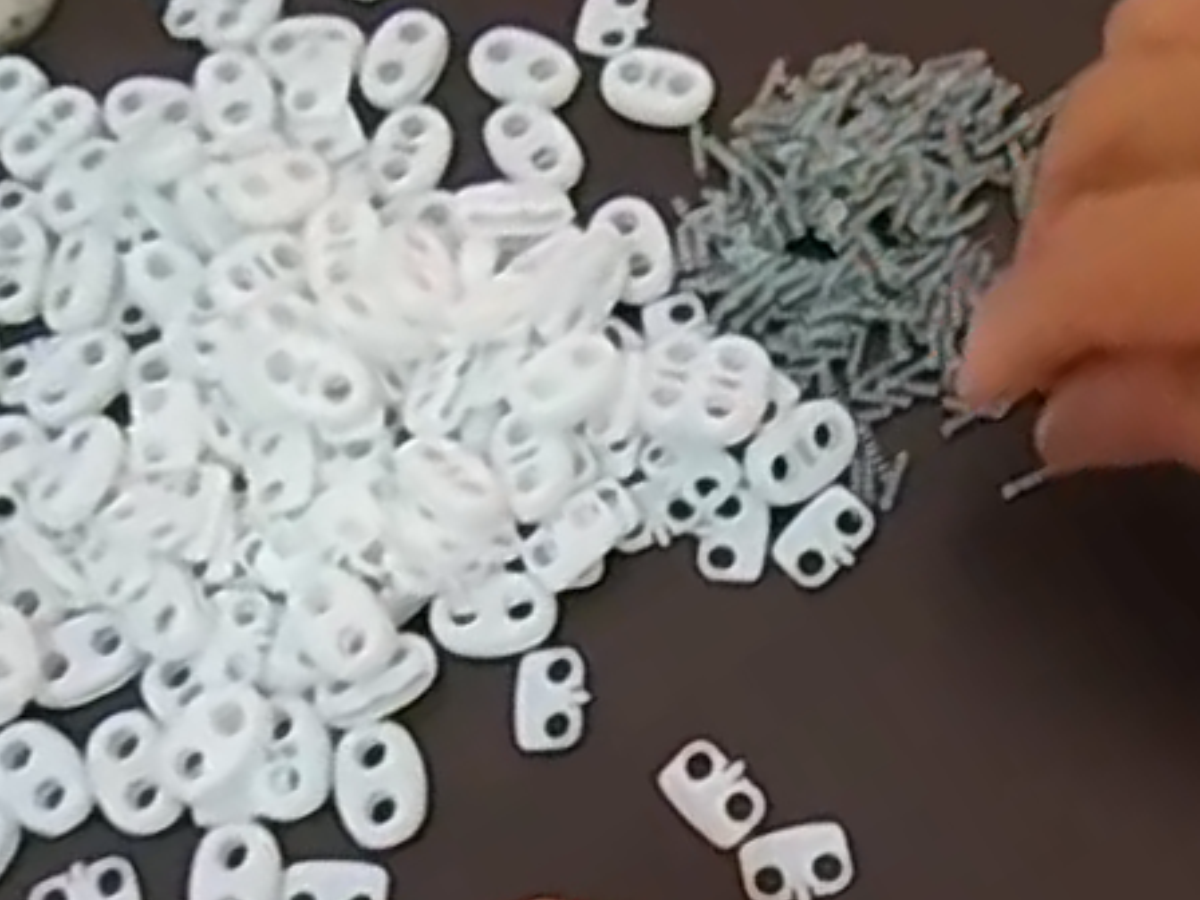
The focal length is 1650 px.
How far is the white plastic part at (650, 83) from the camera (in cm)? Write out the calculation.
Endpoints: (599, 88), (714, 88)
True span ≈ 2.3 cm
Span in pixels = 714 - 599 = 115 px
Distance = focal length · true span / span in pixels = 1650 · 2.3 / 115 = 33.0 cm
